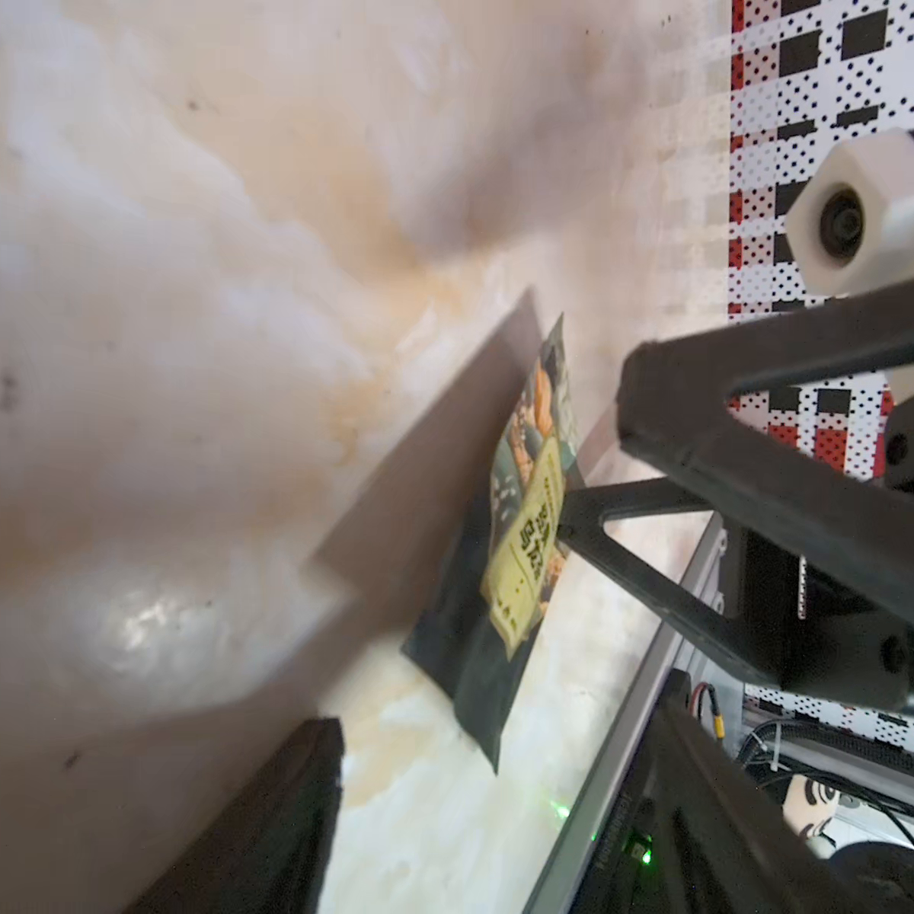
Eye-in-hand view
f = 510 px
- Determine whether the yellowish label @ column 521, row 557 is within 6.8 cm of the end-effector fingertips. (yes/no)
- Yes
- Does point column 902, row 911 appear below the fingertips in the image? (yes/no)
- Yes
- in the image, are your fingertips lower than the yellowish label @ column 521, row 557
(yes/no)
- Yes
